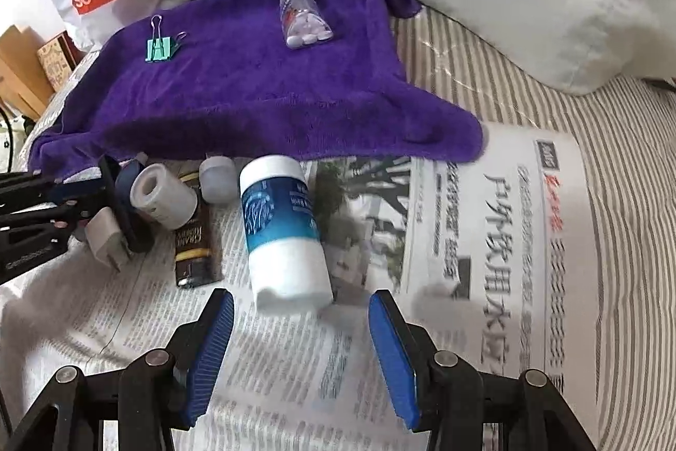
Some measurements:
Q: From the camera's view, which side of the newspaper at pixel (491, 226) faces away from the blue-label bottle at pixel (282, 226), right or left, so a sideways reach there won't hit the blue-label bottle at pixel (282, 226)?
A: Right.
Q: To carry the blue-label bottle at pixel (282, 226) over to the newspaper at pixel (491, 226), should the arm head toward the right side of the frame?
A: Yes.
